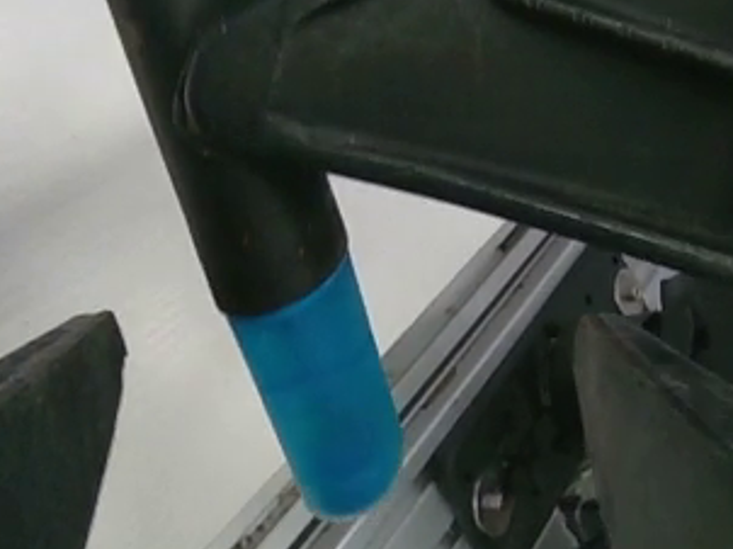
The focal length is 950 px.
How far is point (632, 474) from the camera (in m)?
0.121
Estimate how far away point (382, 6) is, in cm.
10.0
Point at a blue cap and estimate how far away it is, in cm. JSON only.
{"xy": [311, 353], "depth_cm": 11.2}
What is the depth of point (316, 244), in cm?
11.0
